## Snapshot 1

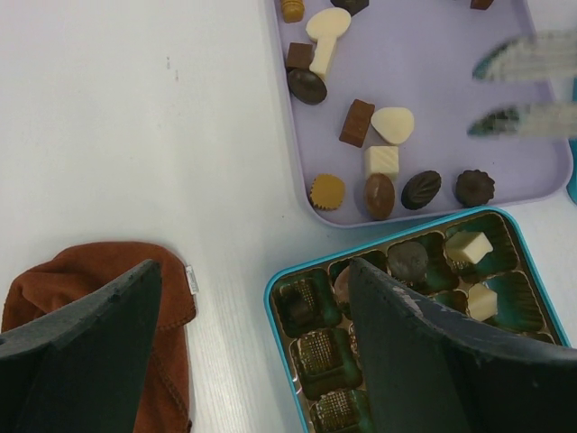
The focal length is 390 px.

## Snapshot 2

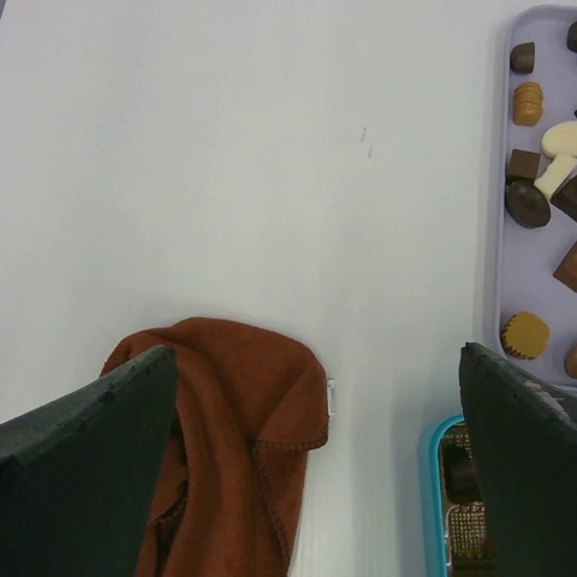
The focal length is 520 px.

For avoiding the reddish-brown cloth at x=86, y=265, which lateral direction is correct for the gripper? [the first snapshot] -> Right.
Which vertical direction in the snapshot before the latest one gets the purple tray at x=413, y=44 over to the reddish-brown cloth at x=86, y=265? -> Down.
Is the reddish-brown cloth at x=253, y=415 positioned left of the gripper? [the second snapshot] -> Yes.
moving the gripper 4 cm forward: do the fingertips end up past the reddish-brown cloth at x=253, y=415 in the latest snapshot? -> No.
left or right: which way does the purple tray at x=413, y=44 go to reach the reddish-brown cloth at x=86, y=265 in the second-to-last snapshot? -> Left.
